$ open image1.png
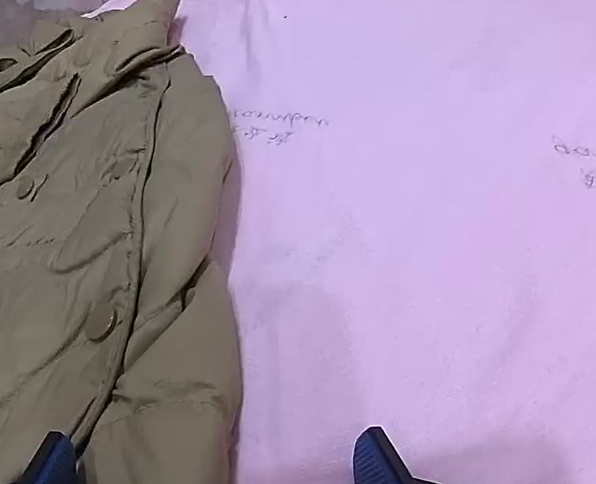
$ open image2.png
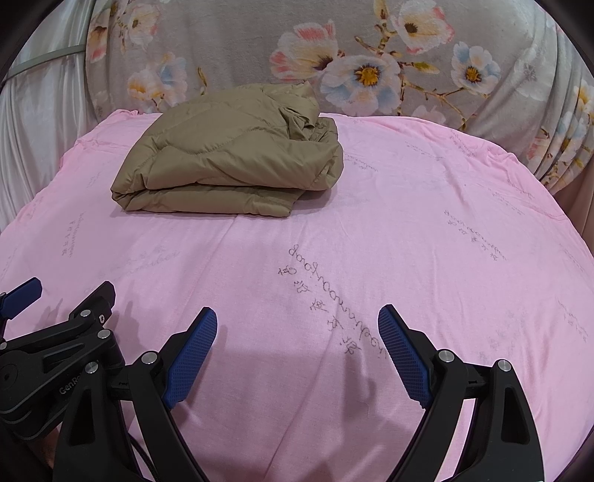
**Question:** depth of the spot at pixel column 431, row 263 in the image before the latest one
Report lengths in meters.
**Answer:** 0.155 m.

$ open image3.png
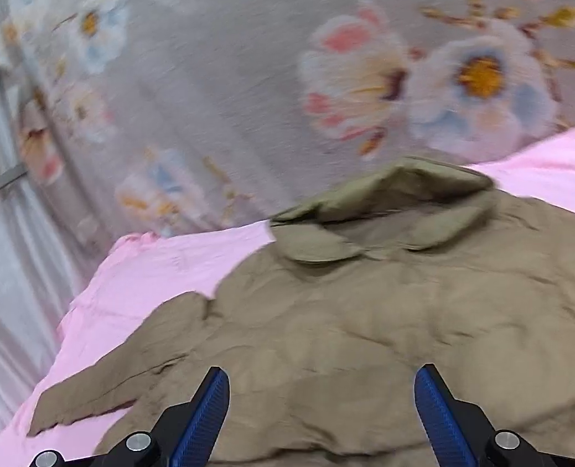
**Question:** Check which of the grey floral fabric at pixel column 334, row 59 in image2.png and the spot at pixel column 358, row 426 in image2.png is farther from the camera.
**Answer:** The grey floral fabric at pixel column 334, row 59 in image2.png.

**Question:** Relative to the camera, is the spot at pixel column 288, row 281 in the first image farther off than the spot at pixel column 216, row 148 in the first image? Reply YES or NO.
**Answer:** NO.

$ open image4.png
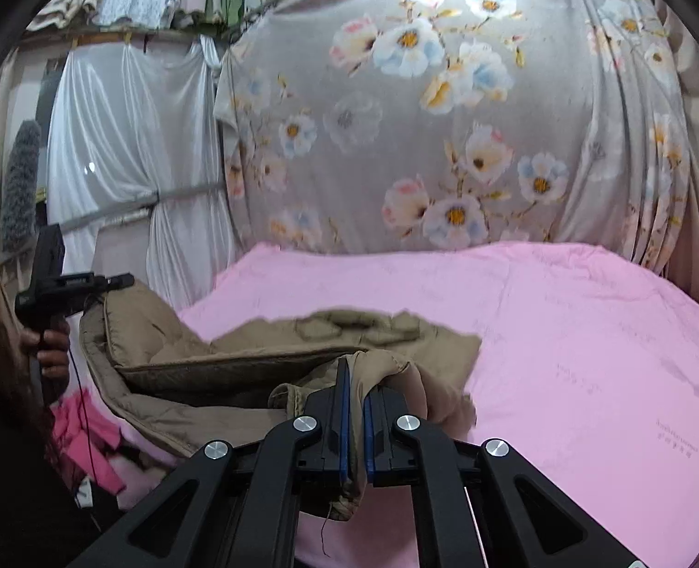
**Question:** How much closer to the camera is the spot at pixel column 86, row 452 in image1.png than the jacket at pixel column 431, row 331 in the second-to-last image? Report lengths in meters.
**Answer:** 0.137 m.

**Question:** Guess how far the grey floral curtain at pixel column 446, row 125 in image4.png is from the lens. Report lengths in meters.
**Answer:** 0.730 m.

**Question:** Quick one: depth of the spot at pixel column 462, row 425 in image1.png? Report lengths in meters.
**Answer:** 0.113 m.

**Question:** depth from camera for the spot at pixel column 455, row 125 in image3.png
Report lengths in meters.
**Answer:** 0.461 m.

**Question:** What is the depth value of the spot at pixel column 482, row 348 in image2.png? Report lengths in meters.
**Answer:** 0.125 m.

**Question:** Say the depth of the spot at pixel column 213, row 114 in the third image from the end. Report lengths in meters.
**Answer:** 0.225 m.

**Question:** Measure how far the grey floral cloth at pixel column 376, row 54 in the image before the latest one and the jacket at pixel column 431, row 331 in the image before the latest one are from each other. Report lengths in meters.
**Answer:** 0.376 m.

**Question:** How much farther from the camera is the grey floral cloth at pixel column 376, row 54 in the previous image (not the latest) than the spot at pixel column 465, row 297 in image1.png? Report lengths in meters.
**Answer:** 0.281 m.

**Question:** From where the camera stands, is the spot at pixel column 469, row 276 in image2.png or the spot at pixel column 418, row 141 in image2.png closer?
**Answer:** The spot at pixel column 469, row 276 in image2.png.

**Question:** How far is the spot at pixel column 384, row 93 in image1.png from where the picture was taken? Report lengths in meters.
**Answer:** 0.247 m.

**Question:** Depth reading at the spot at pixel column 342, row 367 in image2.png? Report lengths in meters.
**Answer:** 0.125 m.

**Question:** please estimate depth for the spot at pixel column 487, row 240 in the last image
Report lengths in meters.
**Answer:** 0.881 m.

